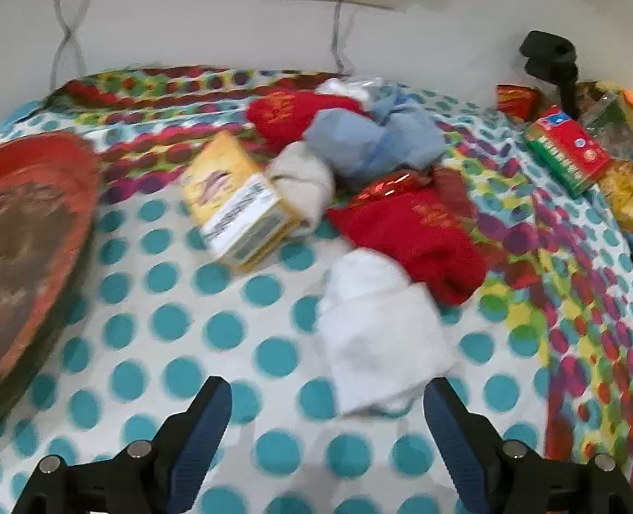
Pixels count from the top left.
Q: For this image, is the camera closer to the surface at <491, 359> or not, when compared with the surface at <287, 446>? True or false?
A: false
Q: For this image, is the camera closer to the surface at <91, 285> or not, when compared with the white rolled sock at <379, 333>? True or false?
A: false
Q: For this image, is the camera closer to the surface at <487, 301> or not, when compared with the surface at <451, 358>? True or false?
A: false
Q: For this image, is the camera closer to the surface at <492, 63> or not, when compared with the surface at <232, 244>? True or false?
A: false
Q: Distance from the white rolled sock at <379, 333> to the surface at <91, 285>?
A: 190 mm
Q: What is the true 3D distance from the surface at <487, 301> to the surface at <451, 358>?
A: 78 mm
